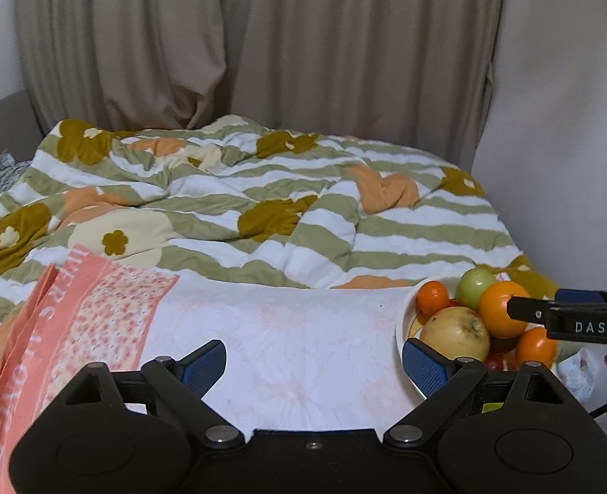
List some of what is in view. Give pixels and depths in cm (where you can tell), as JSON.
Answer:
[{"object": "wall", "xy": [565, 128], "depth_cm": 65.0}, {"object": "pink towel", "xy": [42, 336]}, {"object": "rumpled green-and-white striped quilt", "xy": [272, 216], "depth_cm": 73.0}, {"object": "bowl", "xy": [401, 328], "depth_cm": 28.1}]

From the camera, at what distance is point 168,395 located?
7.4 cm

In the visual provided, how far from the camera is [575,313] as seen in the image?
0.139 m

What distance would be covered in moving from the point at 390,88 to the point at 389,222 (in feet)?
2.442

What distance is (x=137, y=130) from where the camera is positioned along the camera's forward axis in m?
1.164

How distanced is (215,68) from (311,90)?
0.417 meters

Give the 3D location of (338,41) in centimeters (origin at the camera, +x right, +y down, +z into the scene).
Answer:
(13.0, -83.3, 105.7)

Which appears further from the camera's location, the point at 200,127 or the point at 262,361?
the point at 200,127

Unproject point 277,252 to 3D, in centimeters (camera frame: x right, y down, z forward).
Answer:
(-5.1, 1.1, 61.3)

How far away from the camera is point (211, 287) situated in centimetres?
37.2

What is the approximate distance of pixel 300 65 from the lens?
114.2 centimetres

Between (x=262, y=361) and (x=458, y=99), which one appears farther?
(x=458, y=99)

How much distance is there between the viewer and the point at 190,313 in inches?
12.56

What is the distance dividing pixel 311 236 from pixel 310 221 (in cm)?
5.6

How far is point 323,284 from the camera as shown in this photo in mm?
604

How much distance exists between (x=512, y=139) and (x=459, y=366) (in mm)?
1196

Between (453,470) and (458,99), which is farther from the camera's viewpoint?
(458,99)

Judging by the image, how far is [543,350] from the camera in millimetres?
232
